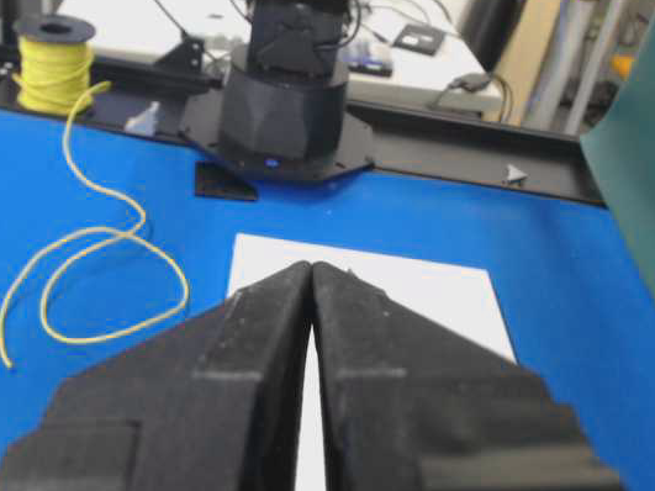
1. Work out how far the yellow solder spool at 53,61 is from the point at 465,175. Answer in metres. Return JSON.
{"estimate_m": 0.442}
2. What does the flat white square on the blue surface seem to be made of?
paper or thin card
3. What's the distance to the yellow solder spool at 53,61 from the camera position, in metres? Return JSON.
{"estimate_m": 0.780}
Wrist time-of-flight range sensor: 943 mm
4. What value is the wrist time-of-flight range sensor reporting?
The wrist time-of-flight range sensor is reporting 943 mm.
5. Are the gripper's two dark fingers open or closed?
closed
6. camera to the point at 253,141 distance pls
Answer in metres. Return JSON.
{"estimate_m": 0.733}
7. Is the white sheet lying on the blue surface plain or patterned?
plain, no visible pattern
